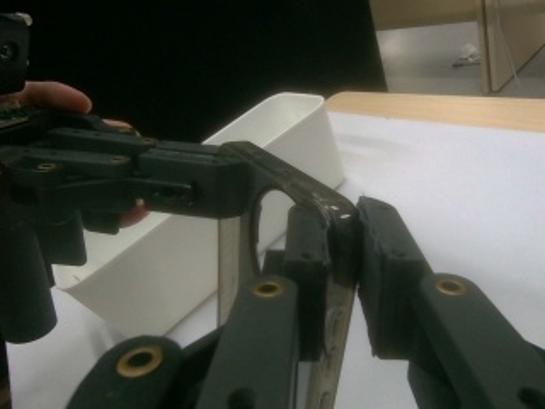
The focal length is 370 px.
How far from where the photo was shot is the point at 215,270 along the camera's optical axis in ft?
1.12

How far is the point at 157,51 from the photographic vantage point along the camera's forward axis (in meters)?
0.93

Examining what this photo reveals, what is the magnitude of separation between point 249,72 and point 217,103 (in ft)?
0.46

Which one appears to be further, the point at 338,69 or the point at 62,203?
the point at 338,69

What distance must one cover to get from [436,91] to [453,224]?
1.82m

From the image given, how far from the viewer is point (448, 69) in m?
1.98

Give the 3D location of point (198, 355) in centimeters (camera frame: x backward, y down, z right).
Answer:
(-6.2, 2.5, -1.2)

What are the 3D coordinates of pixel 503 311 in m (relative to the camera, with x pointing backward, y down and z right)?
(-0.224, 0.068, 0.148)

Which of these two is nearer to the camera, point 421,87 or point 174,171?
point 174,171

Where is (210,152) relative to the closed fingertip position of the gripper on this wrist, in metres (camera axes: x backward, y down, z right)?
(-0.031, -0.026, -0.042)

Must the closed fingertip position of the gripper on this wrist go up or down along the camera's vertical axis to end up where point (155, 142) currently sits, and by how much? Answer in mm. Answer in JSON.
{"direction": "up", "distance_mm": 32}

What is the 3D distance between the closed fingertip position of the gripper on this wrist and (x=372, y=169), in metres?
0.30

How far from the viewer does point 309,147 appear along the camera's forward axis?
35.4cm

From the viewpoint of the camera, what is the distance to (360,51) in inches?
52.69

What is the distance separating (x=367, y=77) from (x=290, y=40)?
1.282 ft

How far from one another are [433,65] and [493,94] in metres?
0.56

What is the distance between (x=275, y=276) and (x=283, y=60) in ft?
3.84

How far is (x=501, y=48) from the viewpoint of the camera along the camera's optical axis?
5.120 feet

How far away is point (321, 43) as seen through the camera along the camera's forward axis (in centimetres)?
122.1

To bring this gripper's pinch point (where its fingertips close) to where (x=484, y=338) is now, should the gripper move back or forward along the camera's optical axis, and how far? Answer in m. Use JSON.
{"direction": "back", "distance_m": 0.058}

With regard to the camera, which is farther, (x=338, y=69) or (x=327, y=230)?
(x=338, y=69)

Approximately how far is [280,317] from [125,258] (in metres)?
0.26

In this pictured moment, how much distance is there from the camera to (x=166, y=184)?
14.2 centimetres

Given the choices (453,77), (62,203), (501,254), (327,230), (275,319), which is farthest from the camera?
(453,77)

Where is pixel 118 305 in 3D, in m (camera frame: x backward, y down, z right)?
(-0.302, 0.080, -0.120)

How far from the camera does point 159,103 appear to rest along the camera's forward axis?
95.7 cm

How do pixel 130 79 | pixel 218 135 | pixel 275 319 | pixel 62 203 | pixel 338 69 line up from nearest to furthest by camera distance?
pixel 275 319 → pixel 62 203 → pixel 218 135 → pixel 130 79 → pixel 338 69
